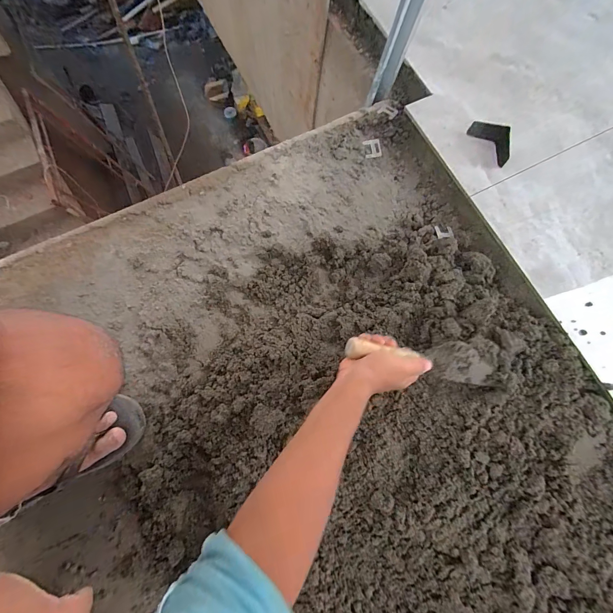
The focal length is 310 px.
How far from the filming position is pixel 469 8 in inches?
28.54

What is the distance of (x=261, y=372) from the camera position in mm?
522

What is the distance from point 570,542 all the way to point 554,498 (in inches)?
2.26

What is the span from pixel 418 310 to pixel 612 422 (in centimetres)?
36.1

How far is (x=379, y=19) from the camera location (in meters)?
0.726

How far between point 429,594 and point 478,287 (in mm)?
485

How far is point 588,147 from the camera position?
2.083ft

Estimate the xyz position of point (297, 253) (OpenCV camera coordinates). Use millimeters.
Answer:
(-18, -105, 614)

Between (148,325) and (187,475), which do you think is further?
(148,325)

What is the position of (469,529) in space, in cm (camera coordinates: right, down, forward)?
(24.9, 34.2, 47.3)

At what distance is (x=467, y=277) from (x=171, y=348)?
568 mm

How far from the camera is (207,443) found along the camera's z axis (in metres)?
0.487

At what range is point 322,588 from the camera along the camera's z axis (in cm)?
44.5

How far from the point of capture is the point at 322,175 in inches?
26.37

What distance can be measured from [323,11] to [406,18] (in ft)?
1.174

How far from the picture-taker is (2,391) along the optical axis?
8.47 inches

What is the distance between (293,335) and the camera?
550 mm

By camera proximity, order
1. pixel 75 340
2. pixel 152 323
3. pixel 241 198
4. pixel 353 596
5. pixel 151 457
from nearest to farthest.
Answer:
pixel 75 340
pixel 353 596
pixel 151 457
pixel 152 323
pixel 241 198

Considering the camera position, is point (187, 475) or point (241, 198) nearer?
point (187, 475)

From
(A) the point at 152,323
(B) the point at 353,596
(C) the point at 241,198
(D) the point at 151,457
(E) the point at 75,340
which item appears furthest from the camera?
(C) the point at 241,198

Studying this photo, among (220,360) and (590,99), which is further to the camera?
(590,99)

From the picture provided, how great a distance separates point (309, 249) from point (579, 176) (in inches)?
22.02

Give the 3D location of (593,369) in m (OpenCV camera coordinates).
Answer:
(0.495, 0.108, 0.533)
